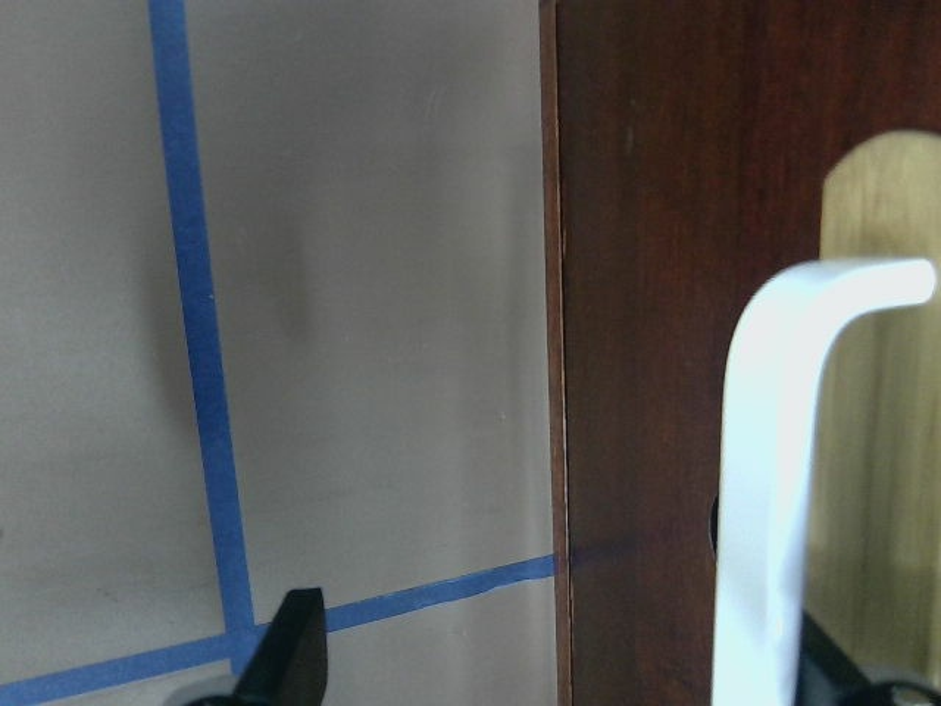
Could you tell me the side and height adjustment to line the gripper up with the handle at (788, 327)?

The move is 44 millimeters to the right and 67 millimeters up.

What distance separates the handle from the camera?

Somewhere near 121 millimeters.

